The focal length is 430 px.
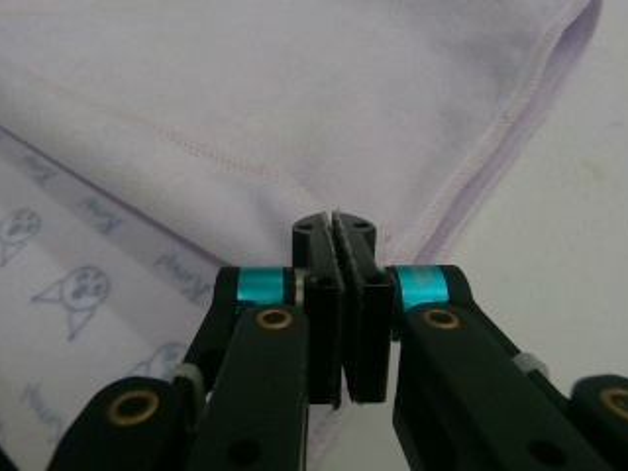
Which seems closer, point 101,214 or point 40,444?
point 40,444

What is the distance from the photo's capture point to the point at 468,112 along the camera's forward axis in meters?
0.196

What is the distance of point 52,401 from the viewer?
0.131 meters

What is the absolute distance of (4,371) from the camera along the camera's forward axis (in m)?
0.138

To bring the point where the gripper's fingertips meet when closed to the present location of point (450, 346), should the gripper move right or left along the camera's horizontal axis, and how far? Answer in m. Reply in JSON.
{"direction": "right", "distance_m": 0.019}

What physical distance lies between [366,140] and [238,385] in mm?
157

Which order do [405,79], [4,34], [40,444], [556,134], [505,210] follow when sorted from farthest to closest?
[4,34] > [405,79] > [556,134] > [505,210] > [40,444]

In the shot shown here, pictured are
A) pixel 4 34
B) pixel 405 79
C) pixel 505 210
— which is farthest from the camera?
pixel 4 34

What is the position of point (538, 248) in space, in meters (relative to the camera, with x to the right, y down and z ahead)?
(0.081, 0.005, 0.159)

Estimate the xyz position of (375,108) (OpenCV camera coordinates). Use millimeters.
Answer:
(30, -61, 208)

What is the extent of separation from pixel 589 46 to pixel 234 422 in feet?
0.890

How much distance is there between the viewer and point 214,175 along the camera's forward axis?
0.150 m

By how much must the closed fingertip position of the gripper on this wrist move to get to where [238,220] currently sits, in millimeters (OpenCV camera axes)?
(-26, -13, 24)

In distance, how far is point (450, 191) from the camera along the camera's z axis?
0.567ft

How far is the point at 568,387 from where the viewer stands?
129 millimetres

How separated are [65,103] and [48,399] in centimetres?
12.5

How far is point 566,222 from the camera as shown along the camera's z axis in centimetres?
16.6

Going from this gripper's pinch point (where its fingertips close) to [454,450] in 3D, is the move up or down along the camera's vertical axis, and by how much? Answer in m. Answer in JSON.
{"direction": "down", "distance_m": 0.020}

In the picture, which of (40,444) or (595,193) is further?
(595,193)

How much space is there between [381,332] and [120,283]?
0.117 m

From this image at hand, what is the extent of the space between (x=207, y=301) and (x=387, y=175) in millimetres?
87

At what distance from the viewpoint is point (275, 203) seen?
13.9cm

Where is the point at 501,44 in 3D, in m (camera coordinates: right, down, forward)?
(0.092, -0.094, 0.215)

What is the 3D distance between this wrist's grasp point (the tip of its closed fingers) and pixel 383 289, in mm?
37

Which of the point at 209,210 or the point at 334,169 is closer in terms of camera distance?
the point at 209,210

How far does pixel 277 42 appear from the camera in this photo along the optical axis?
255 mm

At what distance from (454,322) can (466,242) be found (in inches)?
3.87
